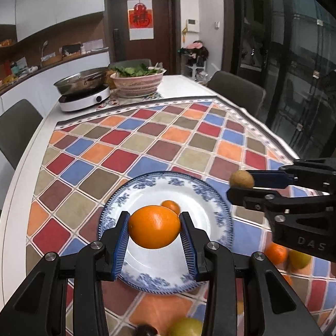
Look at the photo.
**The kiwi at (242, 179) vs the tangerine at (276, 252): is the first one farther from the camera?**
No.

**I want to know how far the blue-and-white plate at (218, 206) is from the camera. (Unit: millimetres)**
262 millimetres.

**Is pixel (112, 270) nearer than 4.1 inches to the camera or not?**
Yes.

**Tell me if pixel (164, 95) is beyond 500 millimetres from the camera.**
Yes.

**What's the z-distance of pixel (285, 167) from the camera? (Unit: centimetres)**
13.0 centimetres.

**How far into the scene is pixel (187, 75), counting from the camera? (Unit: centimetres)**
195.4 centimetres.

